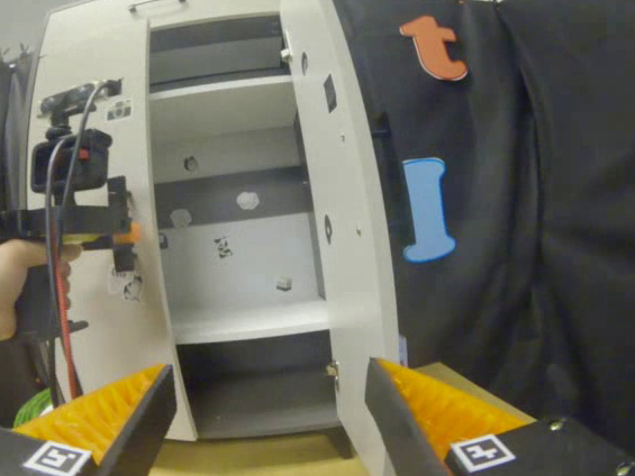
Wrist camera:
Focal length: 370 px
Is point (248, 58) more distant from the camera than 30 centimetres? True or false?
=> True.
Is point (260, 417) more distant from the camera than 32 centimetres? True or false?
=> True.
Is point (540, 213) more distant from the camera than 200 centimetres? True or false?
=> False.
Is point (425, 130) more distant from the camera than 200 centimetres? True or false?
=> False.
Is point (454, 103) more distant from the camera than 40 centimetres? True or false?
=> True.
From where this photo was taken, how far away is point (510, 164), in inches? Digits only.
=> 38.3
